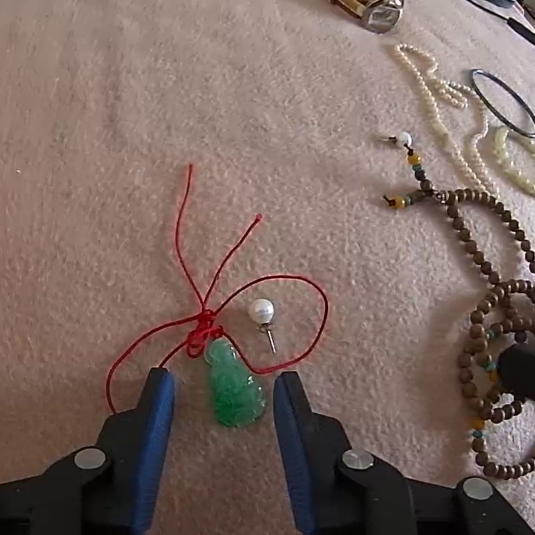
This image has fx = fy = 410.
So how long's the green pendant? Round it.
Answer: 0.03 m
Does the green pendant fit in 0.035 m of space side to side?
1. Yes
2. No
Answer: 1
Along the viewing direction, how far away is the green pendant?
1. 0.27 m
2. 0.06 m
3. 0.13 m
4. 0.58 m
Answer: 3
